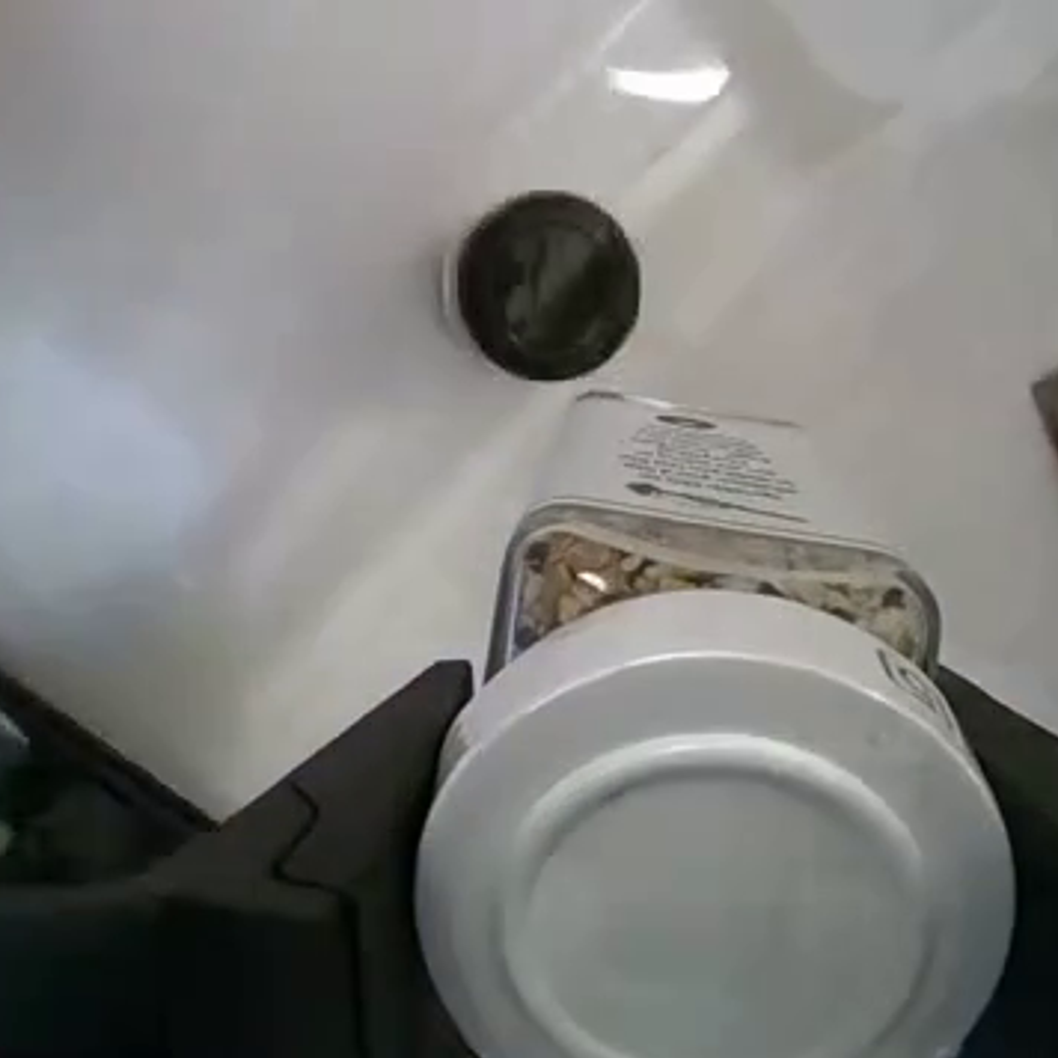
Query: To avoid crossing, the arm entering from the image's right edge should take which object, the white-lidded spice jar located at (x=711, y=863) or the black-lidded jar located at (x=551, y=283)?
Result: the white-lidded spice jar
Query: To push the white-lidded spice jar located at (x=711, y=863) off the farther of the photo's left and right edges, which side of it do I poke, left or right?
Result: right
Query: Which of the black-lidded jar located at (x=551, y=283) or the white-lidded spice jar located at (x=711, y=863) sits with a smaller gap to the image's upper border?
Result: the black-lidded jar
